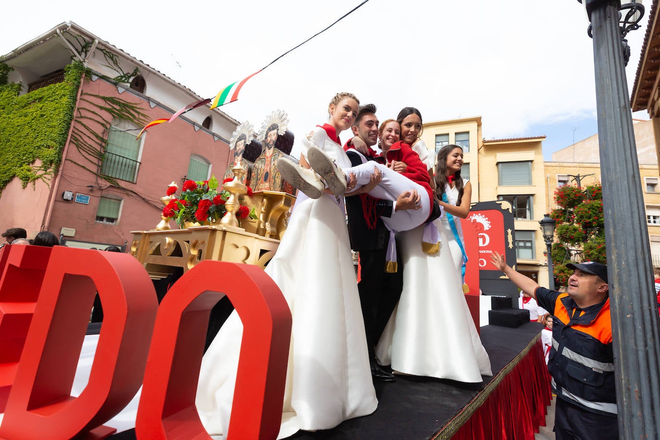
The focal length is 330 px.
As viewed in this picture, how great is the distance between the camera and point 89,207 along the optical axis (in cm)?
920

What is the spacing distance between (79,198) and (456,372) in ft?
34.8

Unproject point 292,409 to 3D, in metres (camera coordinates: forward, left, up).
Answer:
(1.30, 0.15, -0.76)

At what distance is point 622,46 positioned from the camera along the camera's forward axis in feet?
5.31

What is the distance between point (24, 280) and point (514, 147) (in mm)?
23508

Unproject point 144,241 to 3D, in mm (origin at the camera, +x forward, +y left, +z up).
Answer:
(3463, 1978, -228)

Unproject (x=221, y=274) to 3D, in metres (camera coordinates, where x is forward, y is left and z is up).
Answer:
(0.96, 0.32, -0.16)

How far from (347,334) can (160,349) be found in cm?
77

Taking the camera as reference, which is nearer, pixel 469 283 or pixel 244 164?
pixel 244 164

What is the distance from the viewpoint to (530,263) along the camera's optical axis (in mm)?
18500

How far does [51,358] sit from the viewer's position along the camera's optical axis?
1113mm

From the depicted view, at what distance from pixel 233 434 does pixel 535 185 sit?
22.9 metres

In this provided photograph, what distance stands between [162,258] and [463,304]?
2.70 m

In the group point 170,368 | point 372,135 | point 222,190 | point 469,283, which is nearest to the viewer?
point 170,368

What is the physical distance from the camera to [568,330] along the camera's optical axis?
1.94 m

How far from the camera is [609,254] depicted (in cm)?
142

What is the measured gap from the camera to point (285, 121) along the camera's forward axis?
12.4 ft

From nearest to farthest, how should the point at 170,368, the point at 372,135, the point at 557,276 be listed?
the point at 170,368 → the point at 372,135 → the point at 557,276

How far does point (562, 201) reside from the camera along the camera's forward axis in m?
14.7

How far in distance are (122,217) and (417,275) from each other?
10506 millimetres

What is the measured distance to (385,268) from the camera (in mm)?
1973

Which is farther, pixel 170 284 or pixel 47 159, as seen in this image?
pixel 47 159
